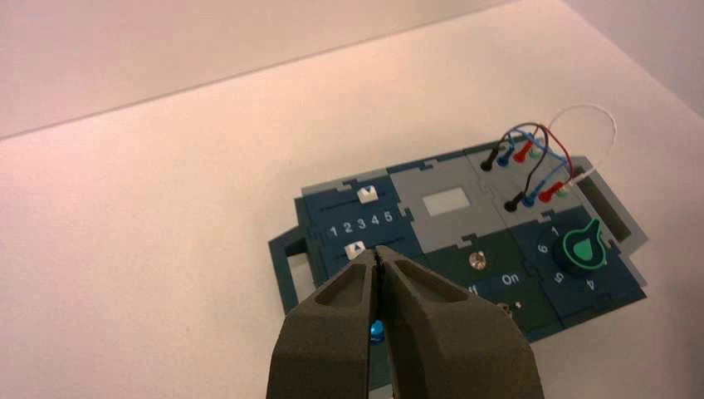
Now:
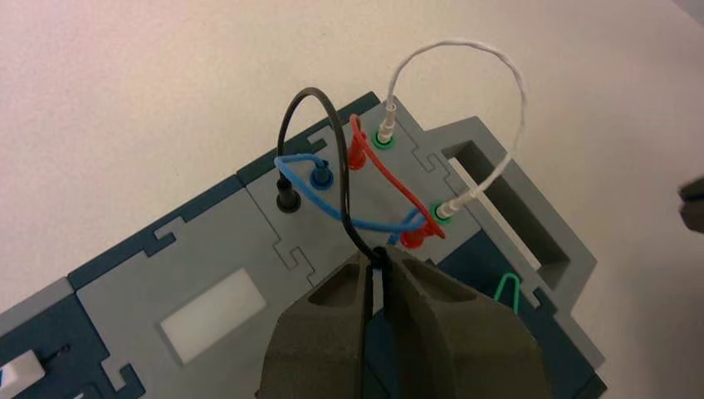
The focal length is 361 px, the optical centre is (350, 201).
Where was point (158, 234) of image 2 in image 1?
[425, 163]
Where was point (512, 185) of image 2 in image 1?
[601, 191]
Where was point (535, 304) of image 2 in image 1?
[608, 246]
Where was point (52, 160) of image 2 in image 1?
[342, 135]
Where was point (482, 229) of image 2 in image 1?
[582, 205]
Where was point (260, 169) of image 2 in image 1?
[473, 150]
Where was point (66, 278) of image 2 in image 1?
[386, 168]
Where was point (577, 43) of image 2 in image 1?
[654, 149]
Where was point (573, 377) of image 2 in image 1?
[626, 285]
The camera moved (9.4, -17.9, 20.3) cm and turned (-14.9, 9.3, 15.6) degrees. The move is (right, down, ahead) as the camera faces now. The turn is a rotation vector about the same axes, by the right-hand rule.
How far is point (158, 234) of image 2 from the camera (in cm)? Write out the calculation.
In image 1: (425, 163)
Lens distortion: small
Without the rotation = (425, 163) rotated by (14.9, -9.3, -15.6) degrees = (342, 54)
Disparity in x = 342 - 158 = 184 px
Pixels from centre = 342 - 350 = -8 px
Depth = (focal length × move right - pixels from centre × move ahead) / disparity = (361 × 9.4 - (-8) × 20.3) / 184 = (3393.4 - (-162.4)) / 184 = 3555.8 / 184 = 19.3 cm
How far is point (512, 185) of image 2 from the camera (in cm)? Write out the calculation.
In image 1: (601, 191)
Lens distortion: small
Without the rotation = (601, 191) rotated by (14.9, -9.3, -15.6) degrees = (511, 42)
Disparity in y = 42 - 185 = -143 px
Pixels from centre = 42 - 201 = -159 px
Depth = (focal length × move down - pixels from centre × move ahead) / disparity = (361 × (-17.9) - (-159) × 20.3) / (-143) = (-6461.9 - (-3227.7)) / (-143) = -3234.2 / (-143) = 22.6 cm
